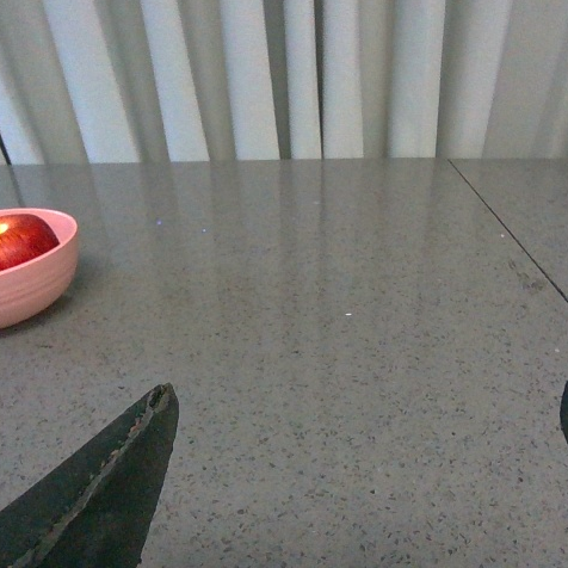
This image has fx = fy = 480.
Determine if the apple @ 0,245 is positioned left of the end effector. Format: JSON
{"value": true}

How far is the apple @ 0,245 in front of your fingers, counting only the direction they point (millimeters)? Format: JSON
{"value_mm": 223}

